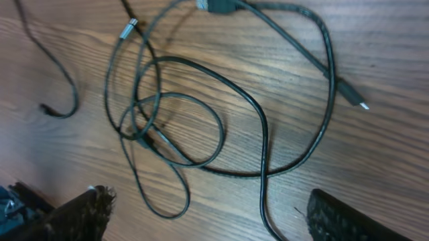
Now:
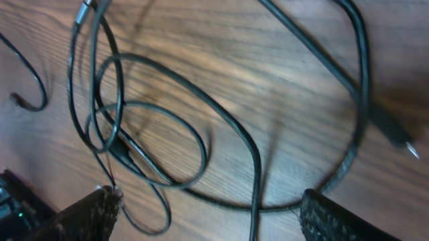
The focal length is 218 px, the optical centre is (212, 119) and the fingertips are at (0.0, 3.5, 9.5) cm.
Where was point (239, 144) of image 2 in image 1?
[249, 121]
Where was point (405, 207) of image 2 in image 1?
[367, 150]
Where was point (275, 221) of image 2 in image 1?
[279, 181]
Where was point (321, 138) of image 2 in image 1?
[307, 108]
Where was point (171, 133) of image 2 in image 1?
[194, 120]
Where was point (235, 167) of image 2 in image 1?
[246, 141]
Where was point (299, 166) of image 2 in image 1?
[294, 132]
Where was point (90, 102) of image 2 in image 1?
[131, 95]
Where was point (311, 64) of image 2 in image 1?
[297, 57]
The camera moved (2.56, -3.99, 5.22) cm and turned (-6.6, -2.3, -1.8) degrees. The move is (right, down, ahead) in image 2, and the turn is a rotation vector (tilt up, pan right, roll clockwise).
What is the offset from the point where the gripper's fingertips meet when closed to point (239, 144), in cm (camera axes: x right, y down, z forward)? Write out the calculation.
Same point in image 1: (249, 121)
Lens distortion: small
Corrected for the turn = (249, 121) rotated by (6.6, 2.3, 1.8) degrees = (259, 97)
Parallax in y = 97 - 144 = -47 px
Pixels from centre = 97 - 119 = -22 px
Depth = (focal length * move down - pixels from centre * move ahead) / parallax = (218 * (-3.99) - (-22) * 5.22) / (-47) = (-869.82 - (-114.84)) / (-47) = -754.98 / (-47) = 16.1 cm
Right of the camera = (x - centre x) * depth / focal length = (239 - 212) * 16.1 / 218 = 2.0 cm
Down from the camera = (y - centre y) * depth / focal length = (144 - 119) * 16.1 / 218 = 1.8 cm
From the fingertips = (right, down, depth) - fingertips = (2.0, 1.8, 16.1) - (0.0, 3.5, 9.5) = (2.0, -1.7, 6.6) cm
Is that point where the fingertips would close? no
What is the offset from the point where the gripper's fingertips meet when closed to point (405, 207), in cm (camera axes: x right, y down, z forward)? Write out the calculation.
Same point in image 1: (367, 150)
Lens distortion: small
Corrected for the turn = (367, 150) rotated by (6.6, 2.3, 1.8) degrees = (378, 130)
Parallax in y = 130 - 207 = -77 px
Pixels from centre = 130 - 119 = 11 px
Depth = (focal length * move down - pixels from centre * move ahead) / parallax = (218 * (-3.99) - 11 * 5.22) / (-77) = (-869.82 - 57.42) / (-77) = -927.24 / (-77) = 12.0 cm
Right of the camera ~ 10.8 cm
Down from the camera ~ 4.9 cm
From the fingertips = (right, down, depth) - fingertips = (10.8, 4.9, 12.0) - (0.0, 3.5, 9.5) = (10.8, 1.4, 2.5) cm
Is that point where the fingertips would close? no
